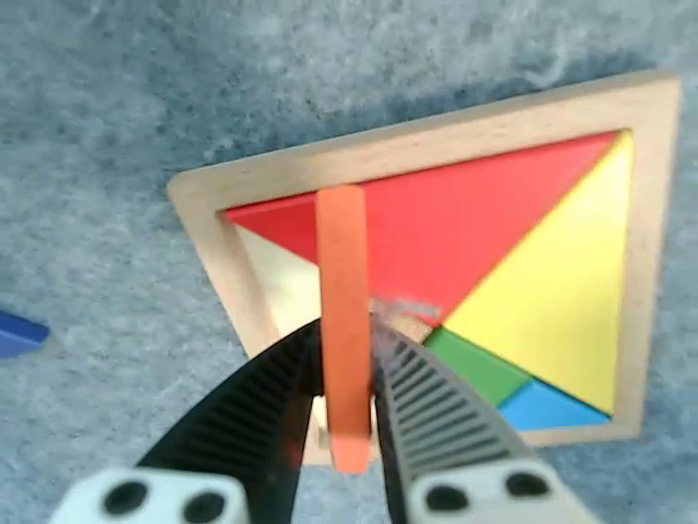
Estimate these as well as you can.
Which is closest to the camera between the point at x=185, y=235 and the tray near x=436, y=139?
The tray near x=436, y=139 is nearer.
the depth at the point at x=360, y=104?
Somewhere near 12.2 centimeters.
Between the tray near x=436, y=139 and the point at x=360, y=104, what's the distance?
My estimate is 2.1 centimeters.
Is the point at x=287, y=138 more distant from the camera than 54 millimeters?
yes
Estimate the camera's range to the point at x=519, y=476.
The depth is 7.7 centimeters.
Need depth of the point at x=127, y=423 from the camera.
19.9 centimeters.
